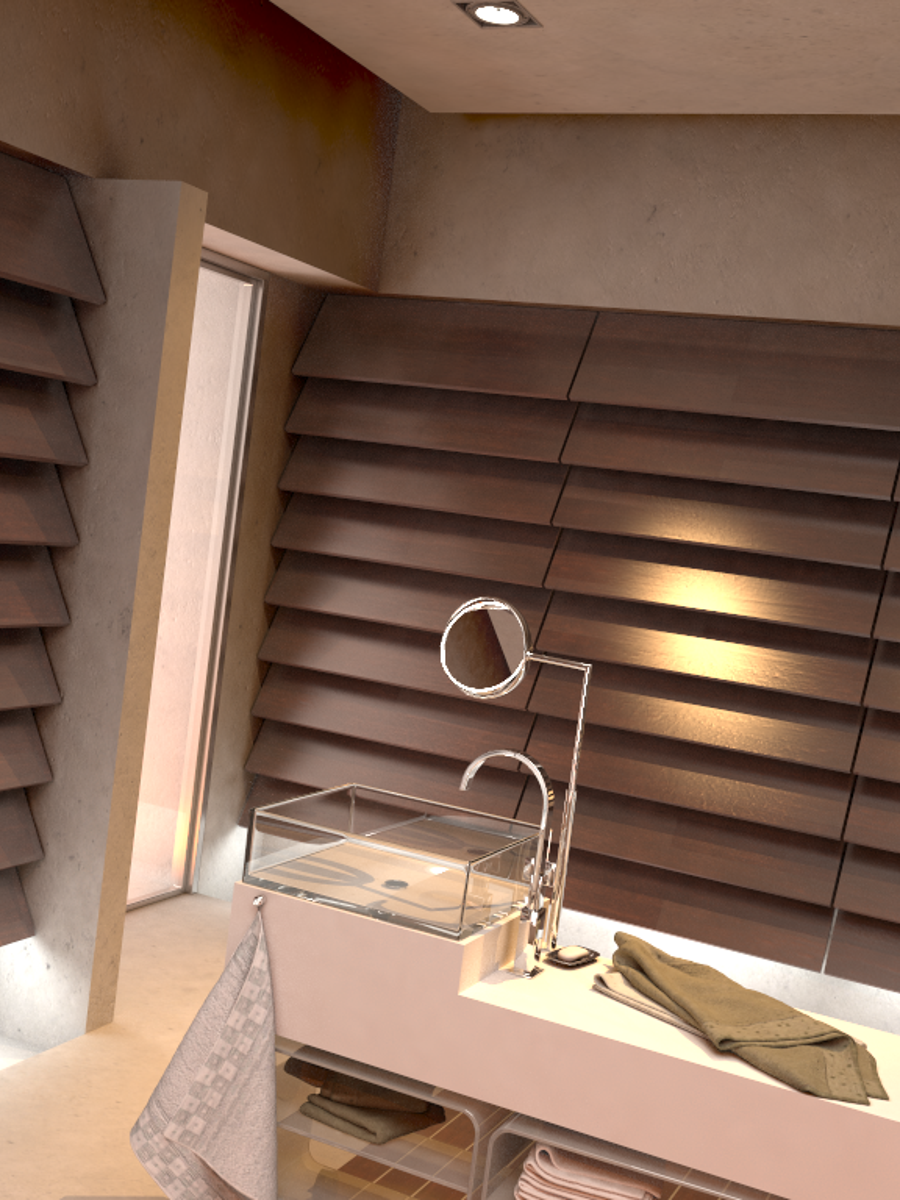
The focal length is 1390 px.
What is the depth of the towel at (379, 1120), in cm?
234.3
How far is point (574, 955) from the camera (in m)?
2.357
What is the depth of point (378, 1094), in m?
2.361
